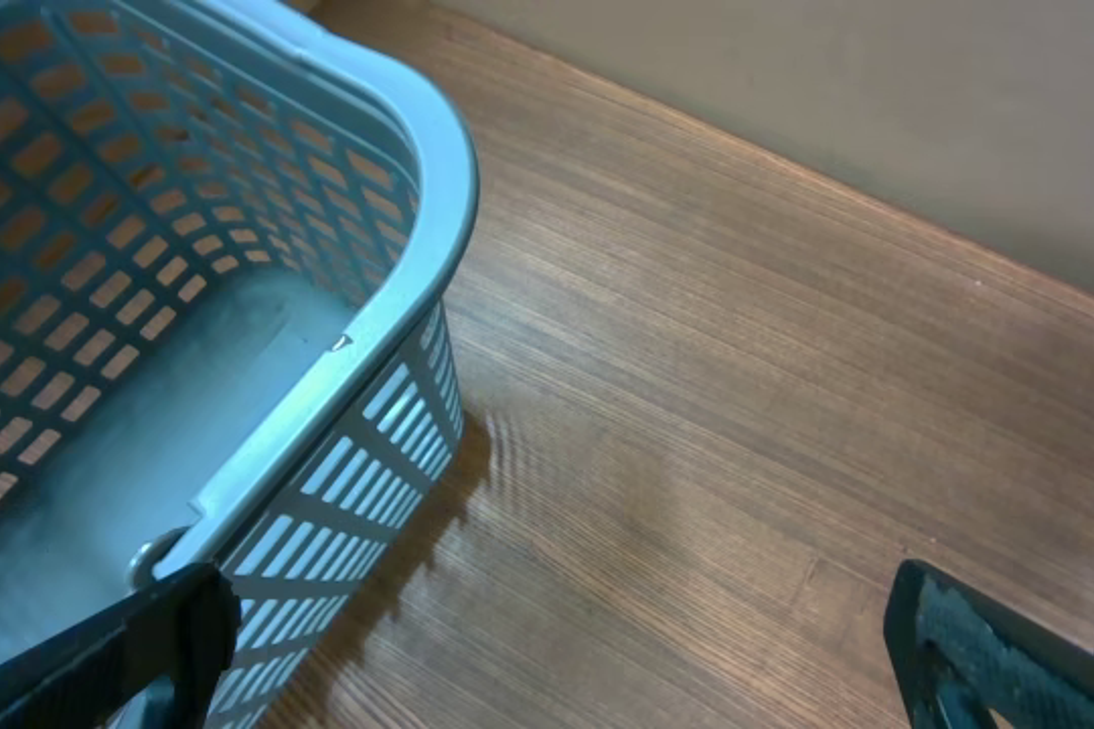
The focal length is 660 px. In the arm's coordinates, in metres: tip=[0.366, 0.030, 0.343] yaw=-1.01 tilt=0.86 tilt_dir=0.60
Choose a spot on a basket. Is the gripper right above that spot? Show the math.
Basket: pixel (197, 181)
Where the gripper would land: (580, 635)
Gap right in the picture ≈ -0.240 m
Gap up in the picture ≈ 0.263 m
Picture right, in the arm's axes = (cos(yaw), sin(yaw)) = (cos(-1.01), sin(-1.01)) = (0.532, -0.847)
Picture up, in the arm's axes = (-sin(yaw), cos(yaw)) = (0.847, 0.532)
Move = gap right · picture right + gap up · picture up = -0.240 · (0.532, -0.847) + 0.263 · (0.847, 0.532) = (0.095, 0.343) m
Target = tip + move = (0.366, 0.030) + (0.095, 0.343) = (0.461, 0.373) m
Distance to move = √(0.095² + 0.343²) = 0.356 m
Lined up (within 0.02 m)? 0.356 ≥ 0.02, so no
